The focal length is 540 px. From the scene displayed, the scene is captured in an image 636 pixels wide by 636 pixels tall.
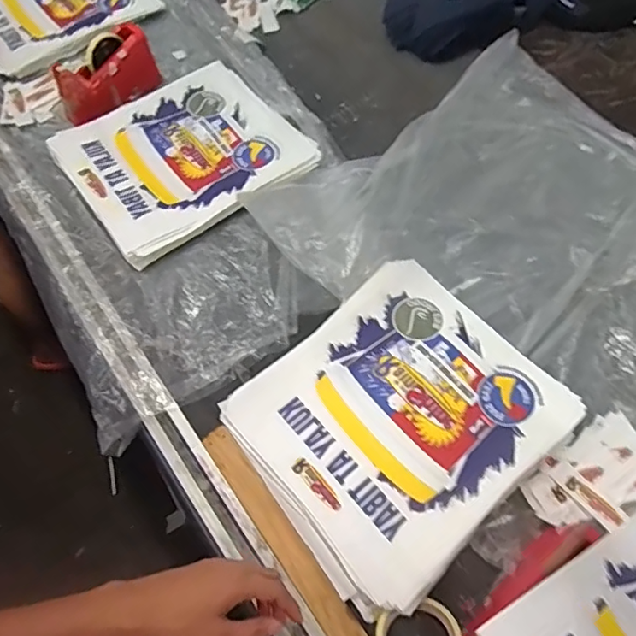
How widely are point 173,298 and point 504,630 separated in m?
0.637

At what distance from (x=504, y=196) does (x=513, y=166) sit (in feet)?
0.266

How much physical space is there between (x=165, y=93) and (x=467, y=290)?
711 mm

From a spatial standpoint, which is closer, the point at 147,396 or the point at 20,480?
the point at 147,396

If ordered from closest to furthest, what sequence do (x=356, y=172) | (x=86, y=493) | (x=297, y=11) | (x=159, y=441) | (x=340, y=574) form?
(x=340, y=574) < (x=159, y=441) < (x=356, y=172) < (x=297, y=11) < (x=86, y=493)

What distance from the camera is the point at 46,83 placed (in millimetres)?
1143

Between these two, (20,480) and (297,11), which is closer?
(297,11)

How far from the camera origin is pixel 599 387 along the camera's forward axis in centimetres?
78.0

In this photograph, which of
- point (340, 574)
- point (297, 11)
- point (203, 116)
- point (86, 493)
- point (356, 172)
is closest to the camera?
point (340, 574)

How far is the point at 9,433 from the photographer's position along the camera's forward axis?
1.630 m

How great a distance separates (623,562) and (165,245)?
776 millimetres

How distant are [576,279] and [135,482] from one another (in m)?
1.248

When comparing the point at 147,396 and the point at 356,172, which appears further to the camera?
the point at 356,172

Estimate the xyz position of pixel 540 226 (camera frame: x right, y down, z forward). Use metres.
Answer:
(0.375, -0.155, 0.920)

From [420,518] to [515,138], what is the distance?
2.392 feet

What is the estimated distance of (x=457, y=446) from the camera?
28.40 inches

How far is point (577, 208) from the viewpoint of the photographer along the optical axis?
945 millimetres

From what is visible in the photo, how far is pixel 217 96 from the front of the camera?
1.087m

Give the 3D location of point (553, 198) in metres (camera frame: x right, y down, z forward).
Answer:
(0.414, -0.209, 0.959)

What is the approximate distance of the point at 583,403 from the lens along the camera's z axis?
74.3 centimetres

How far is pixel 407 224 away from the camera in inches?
35.98

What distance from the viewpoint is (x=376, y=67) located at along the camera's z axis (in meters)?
1.160

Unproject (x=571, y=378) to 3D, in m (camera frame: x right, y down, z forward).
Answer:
(0.366, 0.087, 0.785)
